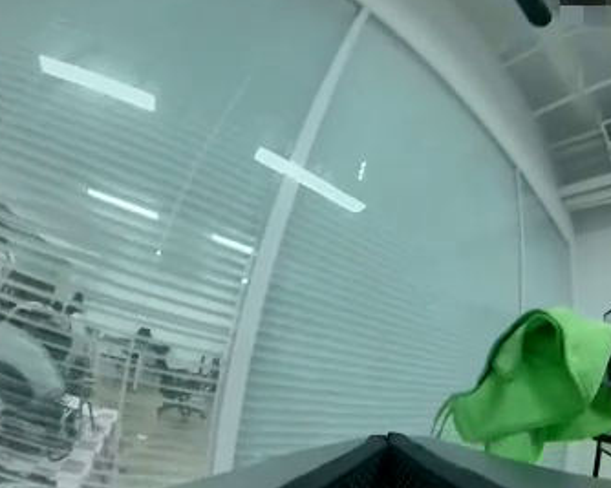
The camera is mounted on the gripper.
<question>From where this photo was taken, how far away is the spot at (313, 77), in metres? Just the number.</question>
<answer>0.696</answer>
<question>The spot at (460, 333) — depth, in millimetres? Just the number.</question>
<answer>719</answer>
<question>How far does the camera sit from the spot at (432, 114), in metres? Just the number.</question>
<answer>0.933</answer>
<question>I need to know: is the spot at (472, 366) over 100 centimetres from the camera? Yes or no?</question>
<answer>no</answer>
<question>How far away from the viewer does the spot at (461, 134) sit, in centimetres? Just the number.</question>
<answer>100.4</answer>
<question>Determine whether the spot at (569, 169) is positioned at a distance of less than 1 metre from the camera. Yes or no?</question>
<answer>no</answer>
